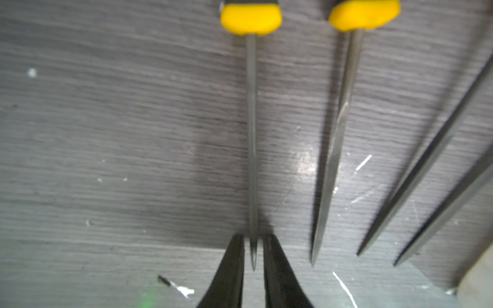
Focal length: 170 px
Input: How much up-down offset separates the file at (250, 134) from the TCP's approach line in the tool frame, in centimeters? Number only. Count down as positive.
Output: -6.3
